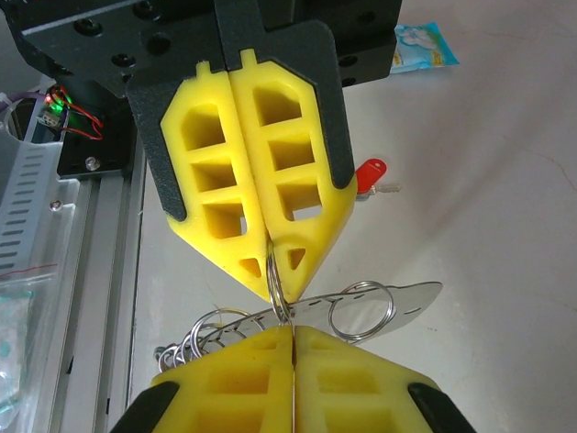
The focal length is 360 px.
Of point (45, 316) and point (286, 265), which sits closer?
point (286, 265)

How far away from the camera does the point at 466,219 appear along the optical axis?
0.327 meters

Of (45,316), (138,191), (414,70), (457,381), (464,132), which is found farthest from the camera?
(414,70)

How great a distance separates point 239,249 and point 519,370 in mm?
267

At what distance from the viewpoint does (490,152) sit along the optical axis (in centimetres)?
36.7

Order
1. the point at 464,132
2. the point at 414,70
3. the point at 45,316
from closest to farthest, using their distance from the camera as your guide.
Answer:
the point at 45,316 → the point at 464,132 → the point at 414,70

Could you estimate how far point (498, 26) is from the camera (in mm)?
483

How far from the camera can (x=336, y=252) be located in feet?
1.017

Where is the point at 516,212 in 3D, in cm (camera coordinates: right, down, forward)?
(21.2, -0.4, 33.1)

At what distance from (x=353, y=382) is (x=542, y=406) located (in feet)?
0.856

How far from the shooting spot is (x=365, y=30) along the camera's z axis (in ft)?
0.387

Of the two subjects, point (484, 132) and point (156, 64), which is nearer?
point (156, 64)

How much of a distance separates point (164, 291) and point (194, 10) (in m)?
0.241

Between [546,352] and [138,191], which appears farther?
[138,191]

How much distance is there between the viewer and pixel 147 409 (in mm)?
56

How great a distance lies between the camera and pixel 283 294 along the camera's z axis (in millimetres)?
99

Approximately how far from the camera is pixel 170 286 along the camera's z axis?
0.964 ft

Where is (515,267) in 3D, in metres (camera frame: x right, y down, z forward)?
(0.192, 0.043, 0.302)

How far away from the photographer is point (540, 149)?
1.212 feet

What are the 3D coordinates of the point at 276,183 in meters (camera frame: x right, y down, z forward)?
(-0.003, -0.008, 0.092)

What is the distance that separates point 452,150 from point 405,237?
120 mm

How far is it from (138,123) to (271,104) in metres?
0.035

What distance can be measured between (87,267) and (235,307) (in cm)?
13.2
